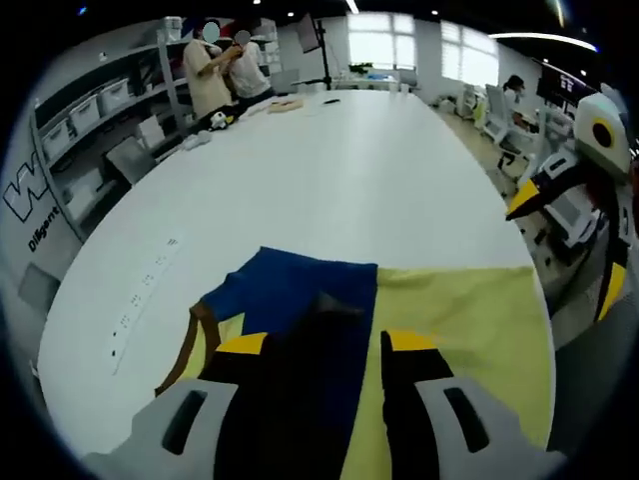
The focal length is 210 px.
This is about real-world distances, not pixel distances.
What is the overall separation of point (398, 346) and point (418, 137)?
604mm

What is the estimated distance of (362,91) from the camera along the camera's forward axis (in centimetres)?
125.7

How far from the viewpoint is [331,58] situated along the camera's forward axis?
317.6 centimetres

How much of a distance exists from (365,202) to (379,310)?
0.177 meters

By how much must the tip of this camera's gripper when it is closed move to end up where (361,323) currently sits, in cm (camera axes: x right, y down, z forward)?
(3.8, 2.9, 6.5)

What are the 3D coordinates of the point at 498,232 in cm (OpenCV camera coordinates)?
(27.3, -1.2, 24.9)

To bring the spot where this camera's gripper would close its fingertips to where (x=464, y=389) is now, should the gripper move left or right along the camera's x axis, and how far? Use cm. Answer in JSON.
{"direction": "right", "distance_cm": 5.2}

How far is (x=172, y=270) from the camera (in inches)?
10.35

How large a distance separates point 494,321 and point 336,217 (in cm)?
25.2

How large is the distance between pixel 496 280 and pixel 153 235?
0.586 m

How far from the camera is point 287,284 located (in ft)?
0.743

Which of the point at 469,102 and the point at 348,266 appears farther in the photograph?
the point at 469,102

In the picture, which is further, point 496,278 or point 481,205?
point 481,205

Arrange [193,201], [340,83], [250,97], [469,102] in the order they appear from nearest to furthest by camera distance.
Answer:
[193,201] → [250,97] → [340,83] → [469,102]

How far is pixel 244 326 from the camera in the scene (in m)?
0.197

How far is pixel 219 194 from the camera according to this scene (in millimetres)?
394

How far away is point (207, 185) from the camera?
0.433 metres

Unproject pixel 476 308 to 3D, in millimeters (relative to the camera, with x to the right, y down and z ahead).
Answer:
(168, 75, 181)

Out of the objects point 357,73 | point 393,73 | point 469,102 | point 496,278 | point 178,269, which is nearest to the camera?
point 496,278

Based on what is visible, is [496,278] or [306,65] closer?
[496,278]

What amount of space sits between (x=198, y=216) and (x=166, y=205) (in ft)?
0.524

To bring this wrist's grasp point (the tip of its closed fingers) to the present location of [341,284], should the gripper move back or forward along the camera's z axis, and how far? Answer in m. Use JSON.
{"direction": "forward", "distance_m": 0.093}

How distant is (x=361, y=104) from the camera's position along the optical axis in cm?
88.0

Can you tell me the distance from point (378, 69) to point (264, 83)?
3662 millimetres

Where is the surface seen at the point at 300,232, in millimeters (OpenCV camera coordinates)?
(-33, -11, 290)

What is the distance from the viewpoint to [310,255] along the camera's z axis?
10.25 inches

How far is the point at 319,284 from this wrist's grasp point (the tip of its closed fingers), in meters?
0.097
